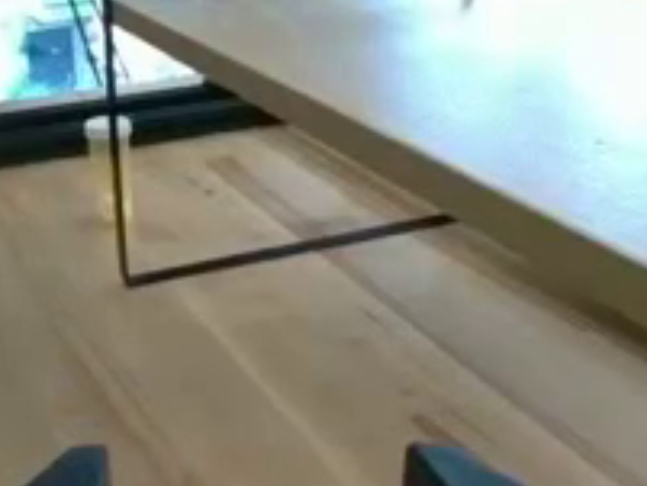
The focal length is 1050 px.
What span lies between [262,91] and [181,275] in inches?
8.77

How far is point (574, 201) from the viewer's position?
235mm

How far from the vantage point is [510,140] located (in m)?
0.28

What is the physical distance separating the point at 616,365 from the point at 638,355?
0.01 meters

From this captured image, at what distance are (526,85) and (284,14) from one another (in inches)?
5.35

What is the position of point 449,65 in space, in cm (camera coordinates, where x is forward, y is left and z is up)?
(34.9, -3.9, 5.6)

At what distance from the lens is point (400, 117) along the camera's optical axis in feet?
0.97

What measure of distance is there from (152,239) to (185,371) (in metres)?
0.16

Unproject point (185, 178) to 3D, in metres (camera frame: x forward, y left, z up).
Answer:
(0.686, 0.093, 0.042)

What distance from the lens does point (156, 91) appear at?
0.80 meters

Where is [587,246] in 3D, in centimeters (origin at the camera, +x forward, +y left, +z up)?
(21.7, -5.1, -0.1)

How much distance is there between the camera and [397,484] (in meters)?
0.38

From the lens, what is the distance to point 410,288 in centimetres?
53.8

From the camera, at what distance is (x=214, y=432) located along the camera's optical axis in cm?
41.1

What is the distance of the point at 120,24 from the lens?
468mm

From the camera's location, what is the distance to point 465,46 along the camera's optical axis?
1.223 feet

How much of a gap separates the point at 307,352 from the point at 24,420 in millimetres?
131
